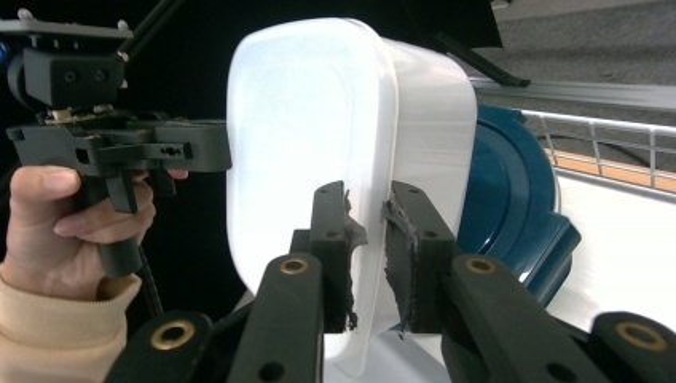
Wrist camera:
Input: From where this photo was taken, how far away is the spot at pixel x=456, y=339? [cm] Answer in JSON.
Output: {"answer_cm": 6.7}
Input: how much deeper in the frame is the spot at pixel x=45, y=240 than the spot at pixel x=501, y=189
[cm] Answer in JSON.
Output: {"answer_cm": 4.9}
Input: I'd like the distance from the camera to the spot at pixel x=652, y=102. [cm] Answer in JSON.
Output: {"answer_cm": 106.1}
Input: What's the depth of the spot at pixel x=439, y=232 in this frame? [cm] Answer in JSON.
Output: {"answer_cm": 7.5}
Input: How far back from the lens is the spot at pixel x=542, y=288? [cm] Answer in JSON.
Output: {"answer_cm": 15.2}
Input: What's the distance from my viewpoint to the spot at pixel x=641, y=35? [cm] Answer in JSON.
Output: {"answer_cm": 125.2}
